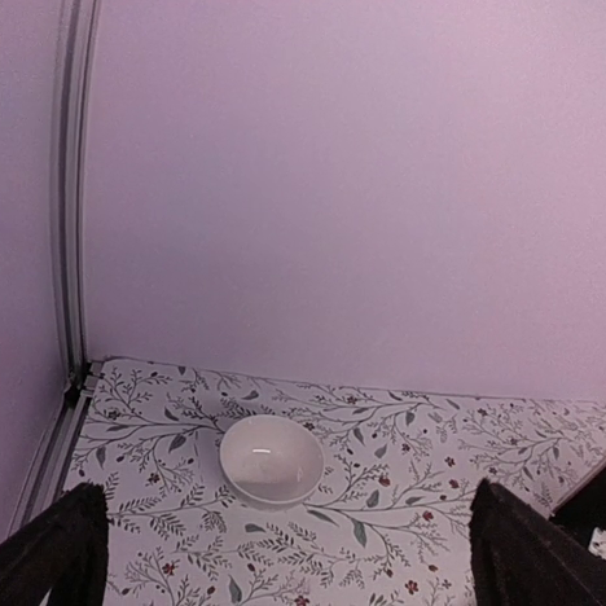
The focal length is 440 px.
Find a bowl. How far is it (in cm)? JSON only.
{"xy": [272, 462], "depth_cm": 48.9}
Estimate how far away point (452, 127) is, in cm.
46.7
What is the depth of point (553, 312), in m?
0.623
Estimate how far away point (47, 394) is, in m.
0.516
